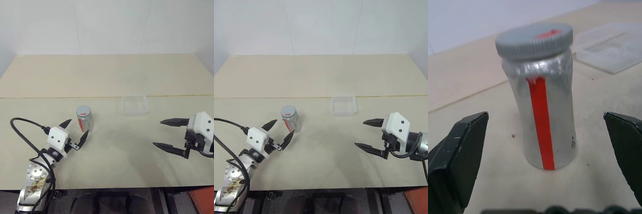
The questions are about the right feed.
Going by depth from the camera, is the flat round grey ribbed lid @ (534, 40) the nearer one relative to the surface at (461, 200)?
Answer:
no
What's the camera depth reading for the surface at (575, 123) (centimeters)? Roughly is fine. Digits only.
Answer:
19
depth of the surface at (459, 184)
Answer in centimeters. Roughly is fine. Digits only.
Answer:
6
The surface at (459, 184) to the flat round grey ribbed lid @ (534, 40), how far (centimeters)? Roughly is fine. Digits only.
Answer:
8
